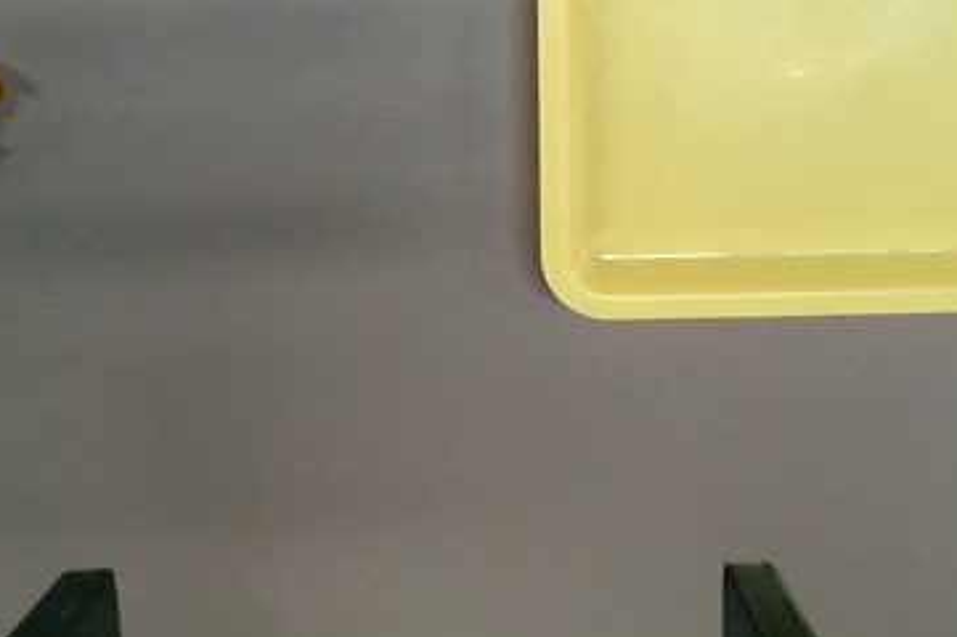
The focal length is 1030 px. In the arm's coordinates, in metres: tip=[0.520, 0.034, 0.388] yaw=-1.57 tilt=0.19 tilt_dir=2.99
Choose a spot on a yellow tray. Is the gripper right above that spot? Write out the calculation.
Yellow tray: at (876, 35)
Spot straight below the gripper: (483, 103)
Gap right in the image: about 0.202 m
Gap up in the image: about 0.034 m
Image right, in the arm's axes = (cos(yaw), sin(yaw)) = (cos(-1.57), sin(-1.57)) = (0.001, -1.000)
Image up, in the arm's axes = (-sin(yaw), cos(yaw)) = (1.000, 0.001)
Move = gap right * image right + gap up * image up = 0.202 * (0.001, -1.000) + 0.034 * (1.000, 0.001) = (0.034, -0.202) m
Goal = tip + move = (0.520, 0.034) + (0.034, -0.202) = (0.554, -0.168) m
Distance to move = sqrt(0.034^2 + (-0.202)^2) = 0.205 m
Lined up (within 0.02 m)? 0.205 >= 0.02, so no
